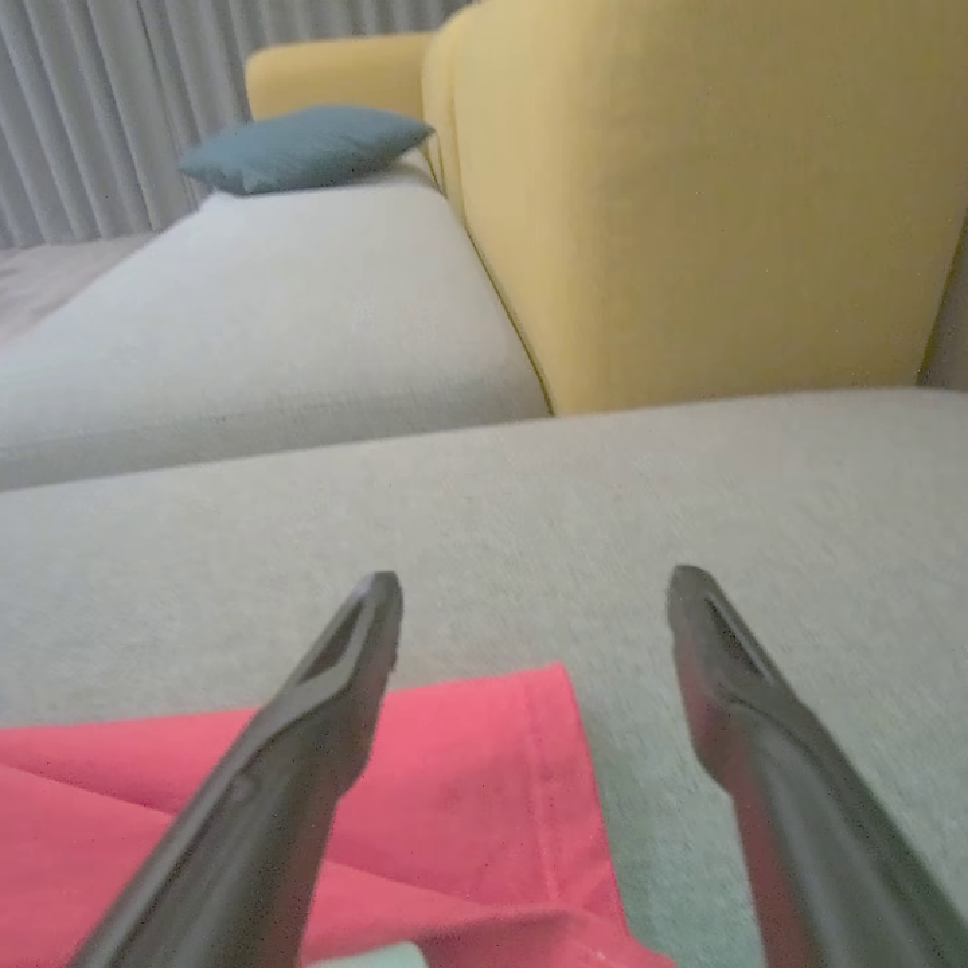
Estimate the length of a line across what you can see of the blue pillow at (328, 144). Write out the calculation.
Real size ≈ 60.7 cm
Endpoints: (181, 163), (430, 132)
Size in pixels = √((430 - 181)² + (163 - 132)²) = 251 px
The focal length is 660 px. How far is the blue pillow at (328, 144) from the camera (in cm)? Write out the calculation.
Distance = focal length · real size / size in pixels = 660 · 60.7 / 251 = 159.6 cm
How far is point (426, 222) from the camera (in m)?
1.036
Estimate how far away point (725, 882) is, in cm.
16.8
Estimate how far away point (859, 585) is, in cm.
25.6
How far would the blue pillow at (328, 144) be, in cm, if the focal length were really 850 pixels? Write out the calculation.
Distance = focal length · real size / size in pixels = 850 · 60.7 / 251 = 205.6 cm
